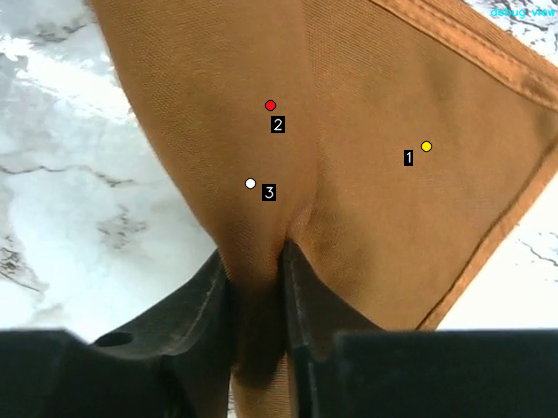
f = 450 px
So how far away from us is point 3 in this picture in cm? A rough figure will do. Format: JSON {"answer_cm": 13}
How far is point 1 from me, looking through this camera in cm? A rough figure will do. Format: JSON {"answer_cm": 15}
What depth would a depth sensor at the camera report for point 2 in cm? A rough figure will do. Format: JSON {"answer_cm": 13}
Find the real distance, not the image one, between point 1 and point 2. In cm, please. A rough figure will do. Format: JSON {"answer_cm": 6}
